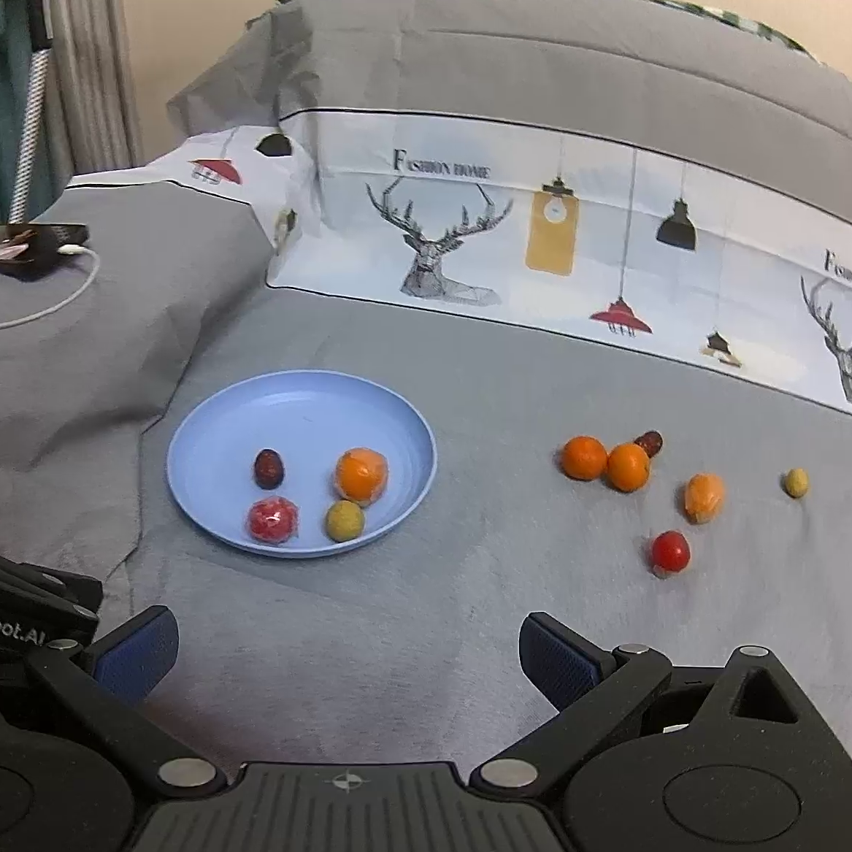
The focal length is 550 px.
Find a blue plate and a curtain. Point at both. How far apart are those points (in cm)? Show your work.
Blue plate: at (236, 406), depth ≈ 44.5 cm
Curtain: at (12, 106), depth ≈ 63.3 cm
Difference across the image ≈ 77.1 cm
Depth difference = 63.3 − 44.5 = 18.8 cm
Straight-line distance = √(difference across the image² + depth difference²) = √(77.1² + 18.8²) = 79.4 cm
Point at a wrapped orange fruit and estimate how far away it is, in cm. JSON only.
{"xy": [704, 497], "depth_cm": 35.7}
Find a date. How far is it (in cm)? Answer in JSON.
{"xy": [651, 441], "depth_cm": 41.2}
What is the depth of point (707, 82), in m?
0.429
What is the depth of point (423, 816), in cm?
5.1
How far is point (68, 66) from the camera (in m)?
0.580
